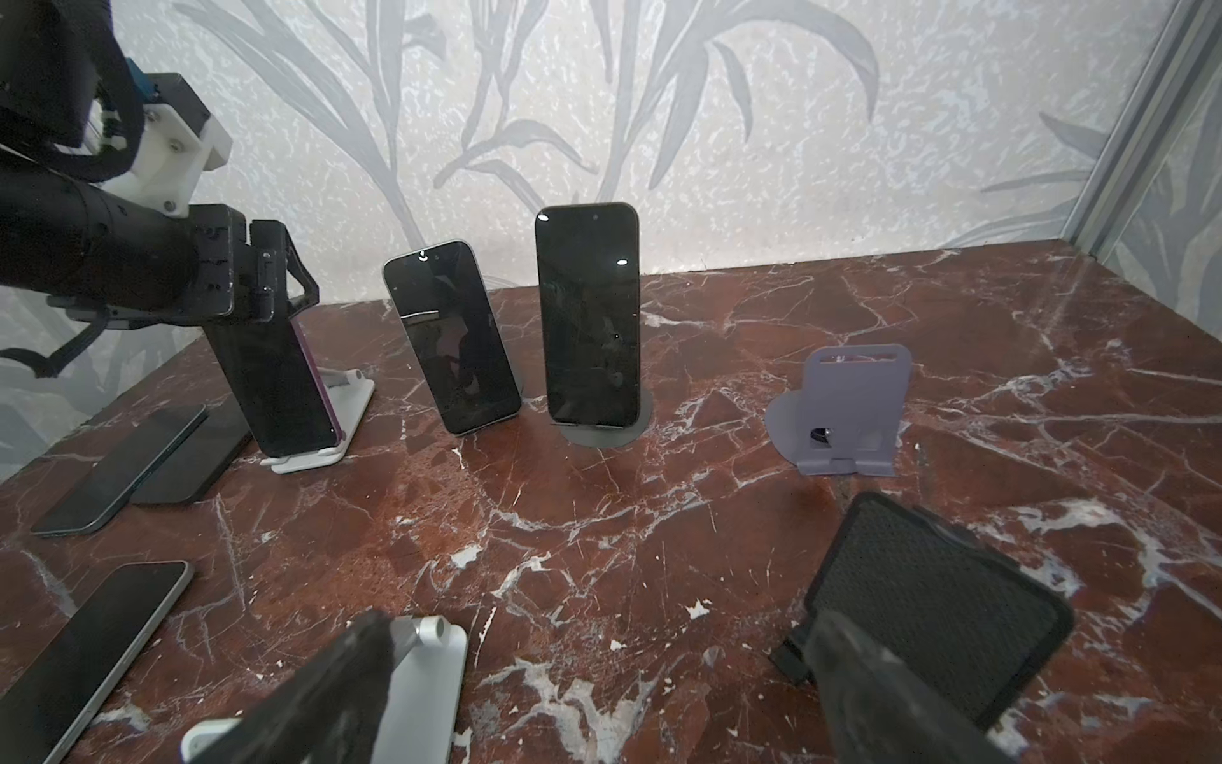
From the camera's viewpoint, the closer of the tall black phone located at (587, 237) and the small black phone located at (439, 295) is the tall black phone.
